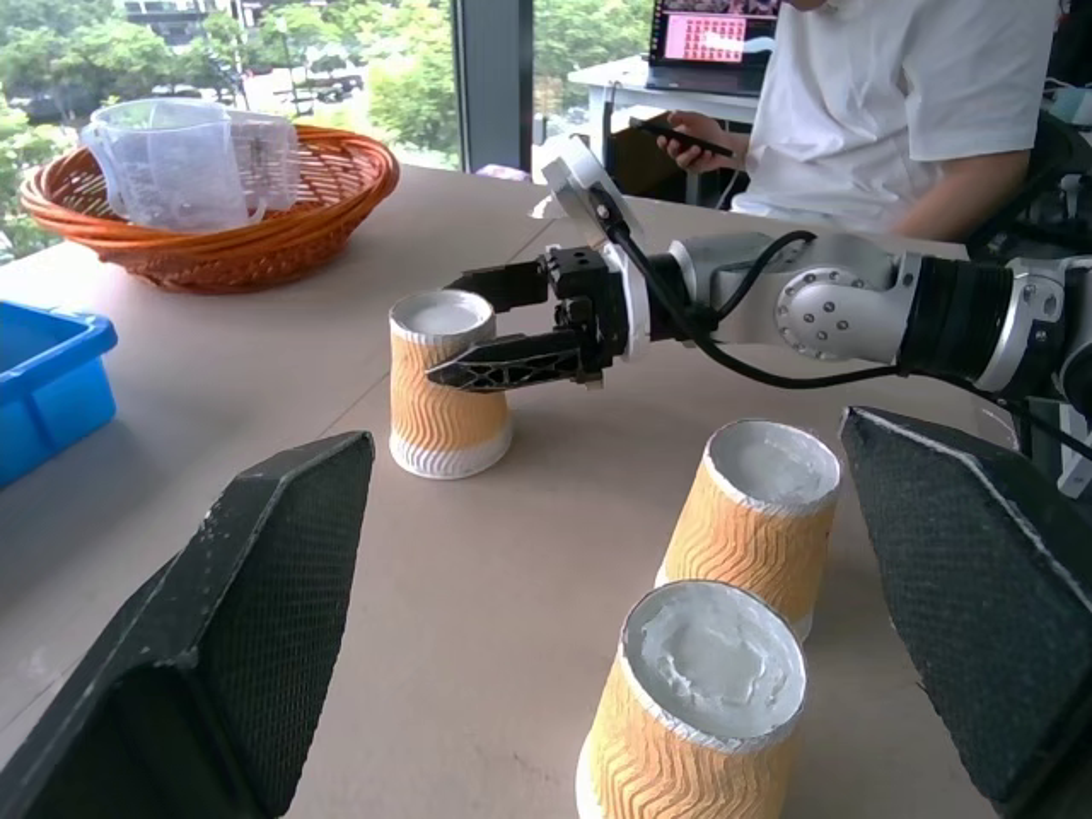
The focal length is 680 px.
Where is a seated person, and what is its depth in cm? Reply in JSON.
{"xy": [888, 104], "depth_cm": 86.1}
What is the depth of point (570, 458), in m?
0.378
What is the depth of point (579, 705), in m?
0.258
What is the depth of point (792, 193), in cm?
97.9
